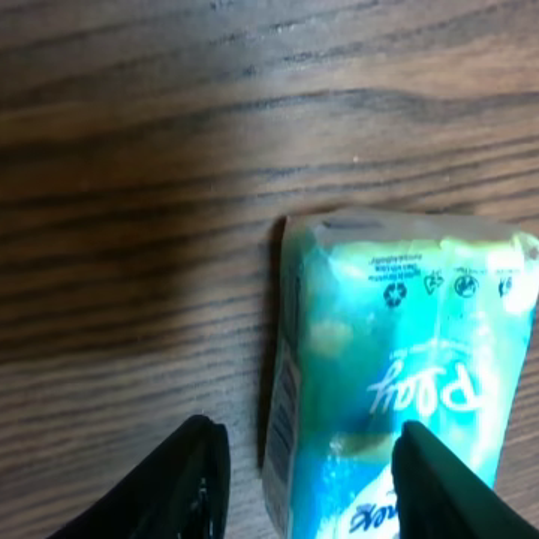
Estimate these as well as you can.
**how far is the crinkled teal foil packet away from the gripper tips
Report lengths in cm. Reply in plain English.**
Distance from the fingertips to the crinkled teal foil packet: 3.7 centimeters.

